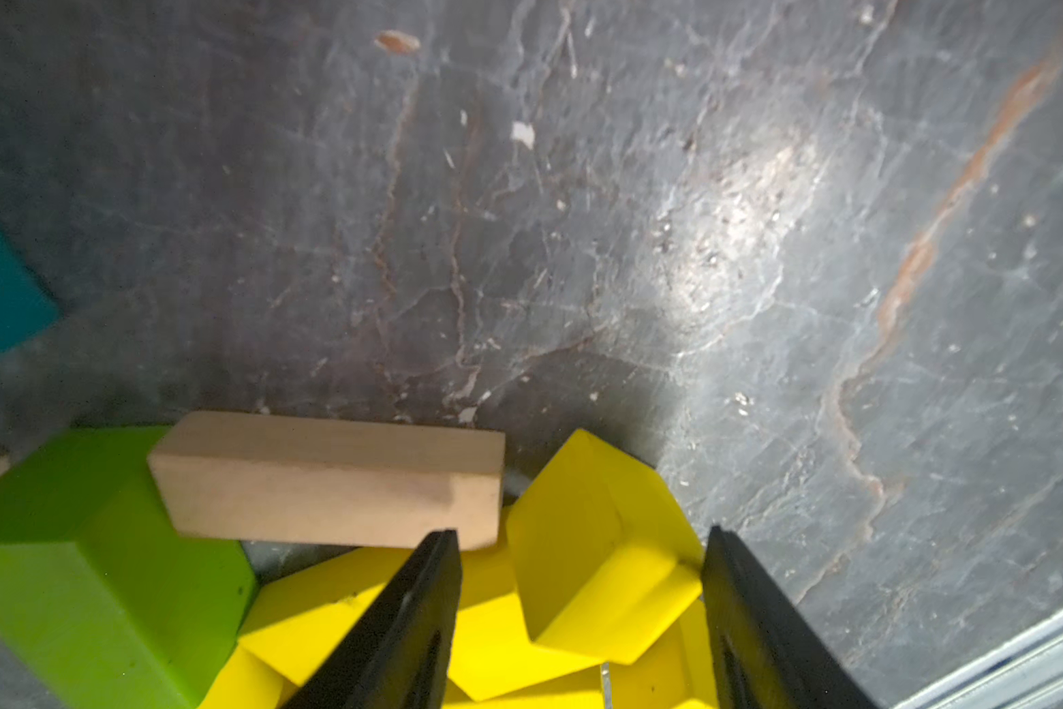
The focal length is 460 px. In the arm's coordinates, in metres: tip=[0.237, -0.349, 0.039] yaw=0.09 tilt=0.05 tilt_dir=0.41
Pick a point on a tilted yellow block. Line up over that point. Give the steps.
Tilted yellow block: at (595, 543)
Spot straight below the gripper: (577, 560)
Offset right in the picture: about 0.003 m
Offset up in the picture: about 0.009 m
Picture right, in the arm's axes = (cos(yaw), sin(yaw)) = (cos(0.09), sin(0.09)) = (0.996, 0.090)
Picture up, in the arm's axes = (-sin(yaw), cos(yaw)) = (-0.090, 0.996)
Move = offset right * picture right + offset up * picture up = 0.003 * (0.996, 0.090) + 0.009 * (-0.090, 0.996) = (0.002, 0.009) m
Goal = tip + move = (0.237, -0.349) + (0.002, 0.009) = (0.239, -0.340) m
Length of the move = sqrt(0.002^2 + 0.009^2) = 0.009 m
Already lined up (within 0.02 m)? 0.009 < 0.02, so yes
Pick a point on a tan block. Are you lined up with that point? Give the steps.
Tan block: at (328, 476)
Spot straight below the gripper: (577, 560)
Offset right in the picture: about -0.053 m
Offset up in the picture: about 0.014 m
Picture right, in the arm's axes = (cos(yaw), sin(yaw)) = (cos(0.09), sin(0.09)) = (0.996, 0.090)
Picture up, in the arm's axes = (-sin(yaw), cos(yaw)) = (-0.090, 0.996)
Move = offset right * picture right + offset up * picture up = -0.053 * (0.996, 0.090) + 0.014 * (-0.090, 0.996) = (-0.054, 0.009) m
Goal = tip + move = (0.237, -0.349) + (-0.054, 0.009) = (0.183, -0.340) m
Length of the move = sqrt((-0.054)^2 + 0.009^2) = 0.055 m
Lined up (within 0.02 m)? 0.055 >= 0.02, so no
